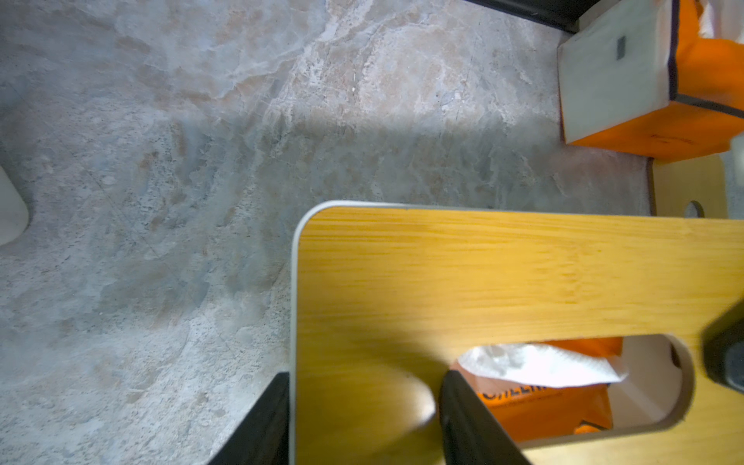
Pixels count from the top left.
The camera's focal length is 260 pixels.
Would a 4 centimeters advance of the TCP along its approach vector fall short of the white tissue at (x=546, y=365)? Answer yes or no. no
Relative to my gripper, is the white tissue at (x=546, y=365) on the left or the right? right
